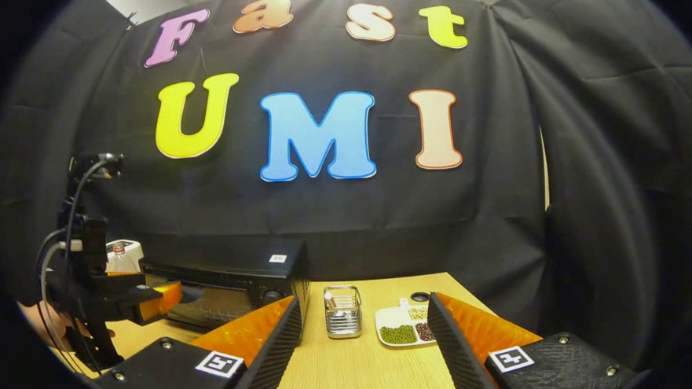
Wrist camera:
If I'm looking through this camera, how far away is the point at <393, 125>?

71.7 centimetres

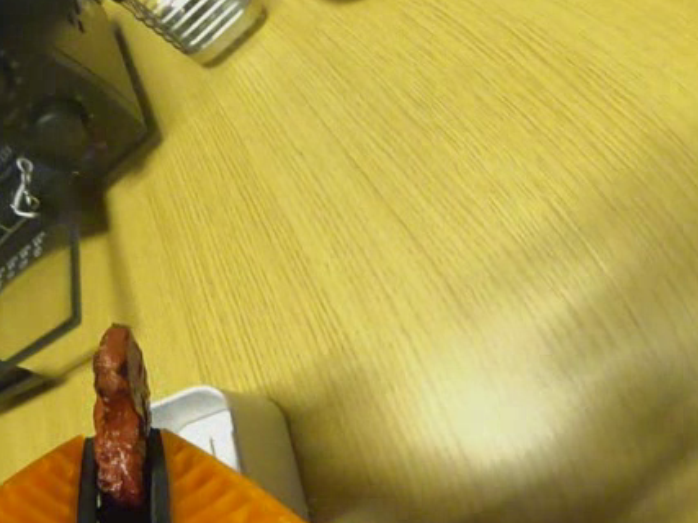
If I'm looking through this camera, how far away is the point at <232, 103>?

33.1 centimetres

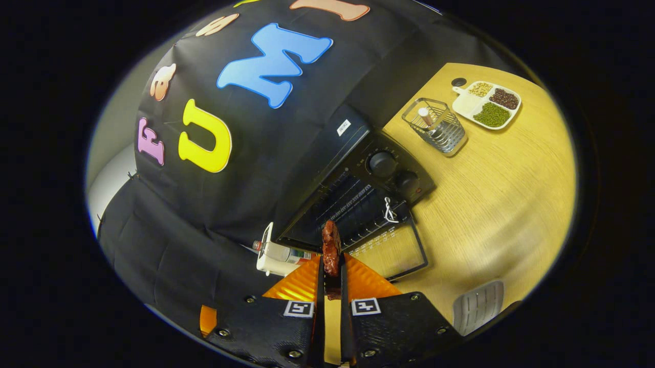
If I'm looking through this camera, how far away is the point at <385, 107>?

44.7 centimetres

